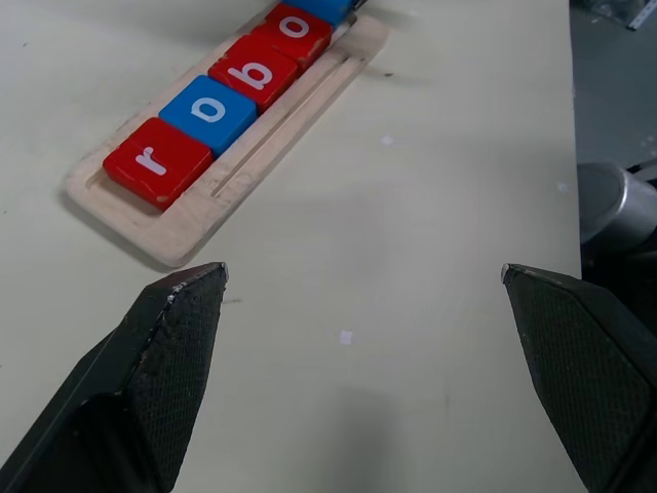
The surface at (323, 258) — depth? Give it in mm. 159 millimeters
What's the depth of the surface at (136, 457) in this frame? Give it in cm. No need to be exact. 6 centimeters
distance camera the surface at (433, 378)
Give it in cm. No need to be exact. 14 centimeters
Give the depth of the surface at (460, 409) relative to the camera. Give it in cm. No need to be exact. 14 centimeters
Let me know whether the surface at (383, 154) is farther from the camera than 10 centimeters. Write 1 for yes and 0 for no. 1
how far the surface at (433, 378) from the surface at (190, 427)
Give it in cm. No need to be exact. 9 centimeters
